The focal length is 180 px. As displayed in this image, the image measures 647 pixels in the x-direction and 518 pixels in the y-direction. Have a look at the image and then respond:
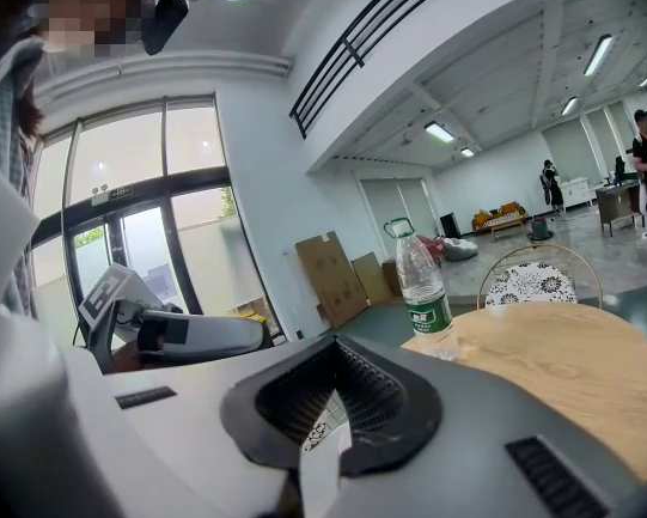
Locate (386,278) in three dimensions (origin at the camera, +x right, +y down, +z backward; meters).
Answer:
(1.164, 0.360, -3.204)

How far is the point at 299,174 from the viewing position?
270.2cm

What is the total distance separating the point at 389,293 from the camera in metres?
3.111

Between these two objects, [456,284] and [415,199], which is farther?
[415,199]

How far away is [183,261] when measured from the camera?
2023 mm

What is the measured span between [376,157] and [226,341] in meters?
4.173

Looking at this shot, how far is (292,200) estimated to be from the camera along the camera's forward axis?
8.508 feet

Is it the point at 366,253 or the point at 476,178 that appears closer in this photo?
the point at 366,253

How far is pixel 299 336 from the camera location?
237.1 centimetres

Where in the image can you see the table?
(574, 369)

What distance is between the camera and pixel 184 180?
2064 mm

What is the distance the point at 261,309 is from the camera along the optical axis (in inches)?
99.16

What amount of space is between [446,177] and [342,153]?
3.752 metres

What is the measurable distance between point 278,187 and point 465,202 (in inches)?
205.71

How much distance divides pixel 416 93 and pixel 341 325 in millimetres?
3036

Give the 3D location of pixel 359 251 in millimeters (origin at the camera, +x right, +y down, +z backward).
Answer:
(622, -124, -3093)

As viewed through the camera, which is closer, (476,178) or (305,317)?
(305,317)

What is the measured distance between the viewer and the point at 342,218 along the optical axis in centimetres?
301.7
